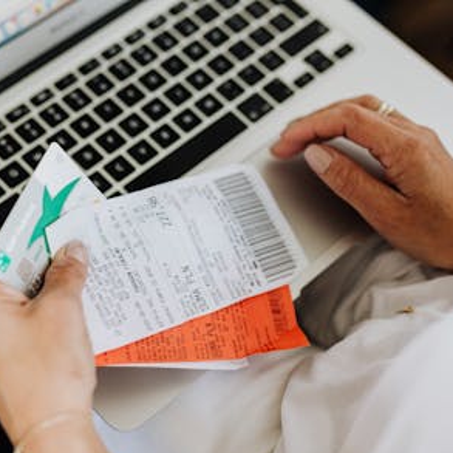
Q1. Looking at the picture, what's the actual width of the receipt at (177,252), in mm? Leave out the unit.
A1. 84

Q2. Please tell me the depth of the thin bracelet at (36,432) as seen from the camera. (Unit: mm) Leave out the unit.
A2. 629

Q3. Using depth, how far is the receipt at (177,252) from the keyboard key at (190,153), in mm? Leave out the unit.
A3. 90

